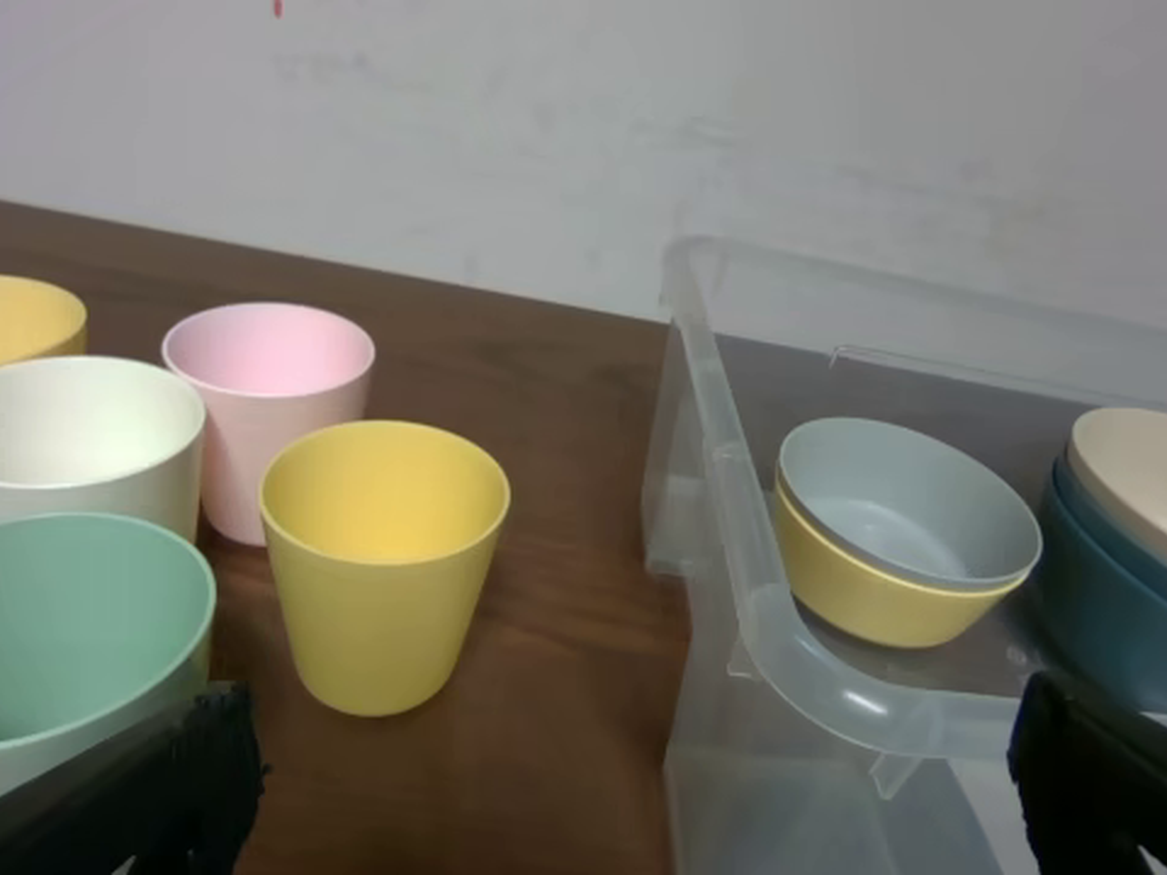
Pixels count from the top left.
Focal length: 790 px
Ignore everything else; how wide is the yellow cup near column 385, row 494?
6.8 centimeters
Please estimate the real-world length of the yellow cup near column 385, row 494, taking its longest visible dimension.
10.0 centimeters
What's the range from the camera to the yellow cup near column 385, row 494?
29.2 centimeters
